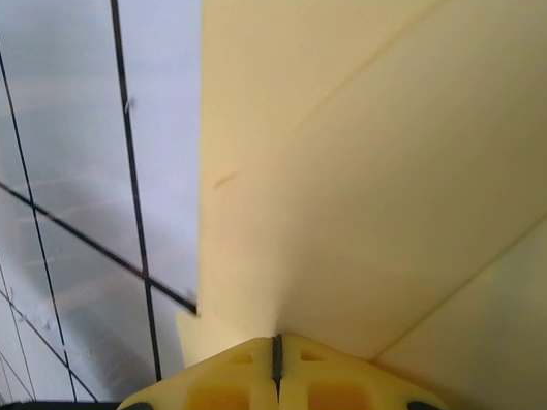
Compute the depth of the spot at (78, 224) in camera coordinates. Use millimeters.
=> It's 162 millimeters away.
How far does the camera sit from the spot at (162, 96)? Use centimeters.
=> Approximately 10.1 centimeters.
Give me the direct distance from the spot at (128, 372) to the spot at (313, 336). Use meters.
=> About 0.114 meters, straight-line.
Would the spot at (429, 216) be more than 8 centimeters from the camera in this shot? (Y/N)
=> N
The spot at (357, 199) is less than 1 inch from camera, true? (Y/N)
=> N
